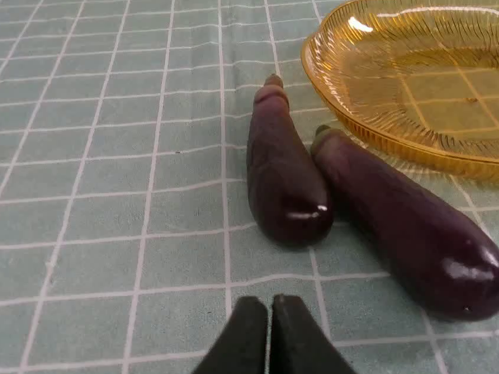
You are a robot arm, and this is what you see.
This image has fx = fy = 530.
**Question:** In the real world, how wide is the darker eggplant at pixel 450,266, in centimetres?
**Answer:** 3.7

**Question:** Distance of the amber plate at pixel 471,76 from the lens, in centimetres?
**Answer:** 40.7

